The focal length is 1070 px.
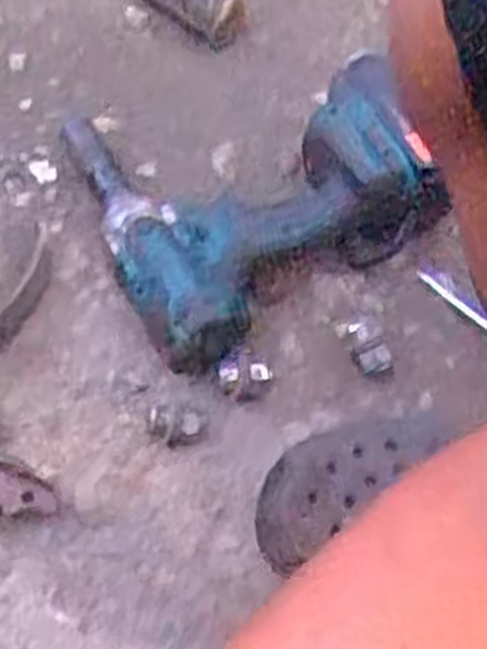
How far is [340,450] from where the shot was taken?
0.670 metres

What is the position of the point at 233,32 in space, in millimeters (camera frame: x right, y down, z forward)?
(-8, -229, 861)

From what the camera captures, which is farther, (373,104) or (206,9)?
(206,9)

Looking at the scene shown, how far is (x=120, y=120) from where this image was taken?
82.1 cm

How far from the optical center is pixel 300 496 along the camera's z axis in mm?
637

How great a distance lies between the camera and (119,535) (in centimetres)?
67.3

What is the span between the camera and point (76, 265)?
76.7 cm

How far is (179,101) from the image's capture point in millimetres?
834

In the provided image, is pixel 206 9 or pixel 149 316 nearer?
pixel 149 316

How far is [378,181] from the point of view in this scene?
0.722 m

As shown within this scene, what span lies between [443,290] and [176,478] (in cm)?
23.2

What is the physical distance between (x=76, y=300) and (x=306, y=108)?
9.47 inches

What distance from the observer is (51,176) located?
2.611 ft

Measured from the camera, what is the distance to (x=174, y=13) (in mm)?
826

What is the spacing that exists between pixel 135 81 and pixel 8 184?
127 millimetres

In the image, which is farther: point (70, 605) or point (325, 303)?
point (325, 303)

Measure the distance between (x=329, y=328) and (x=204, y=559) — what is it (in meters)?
0.179

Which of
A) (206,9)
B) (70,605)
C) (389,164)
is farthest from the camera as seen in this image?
(206,9)

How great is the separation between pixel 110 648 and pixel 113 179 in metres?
0.334

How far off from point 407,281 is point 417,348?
51 millimetres

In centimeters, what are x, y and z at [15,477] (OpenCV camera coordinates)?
(-14.2, 9.6, 66.8)

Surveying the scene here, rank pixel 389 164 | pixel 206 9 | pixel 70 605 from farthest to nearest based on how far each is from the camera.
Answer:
pixel 206 9
pixel 389 164
pixel 70 605

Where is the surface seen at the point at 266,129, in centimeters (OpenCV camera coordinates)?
(1.8, -14.7, 82.3)
